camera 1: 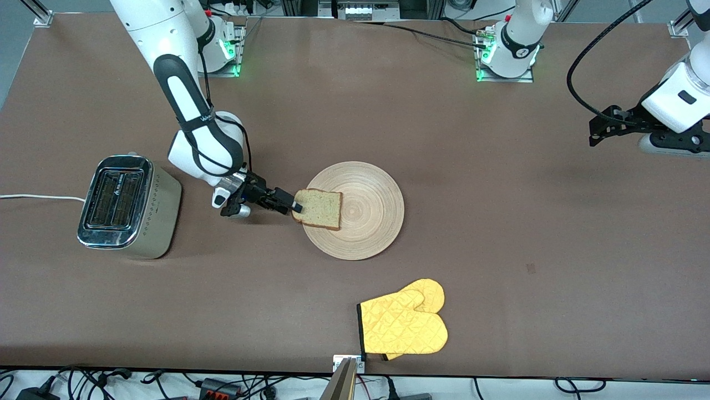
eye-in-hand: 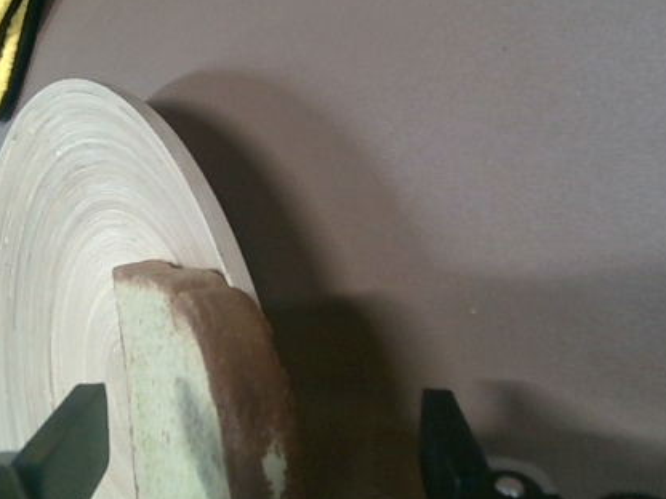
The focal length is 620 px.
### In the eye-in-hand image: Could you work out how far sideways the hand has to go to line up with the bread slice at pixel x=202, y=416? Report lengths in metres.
Left: 0.016 m.

